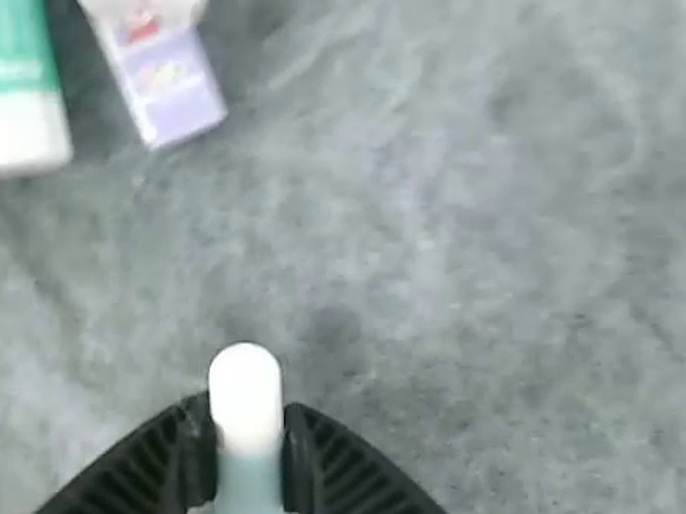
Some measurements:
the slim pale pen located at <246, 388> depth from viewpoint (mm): 116
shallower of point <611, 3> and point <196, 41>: point <196, 41>
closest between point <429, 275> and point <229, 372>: point <229, 372>
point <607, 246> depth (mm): 173
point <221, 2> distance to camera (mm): 153
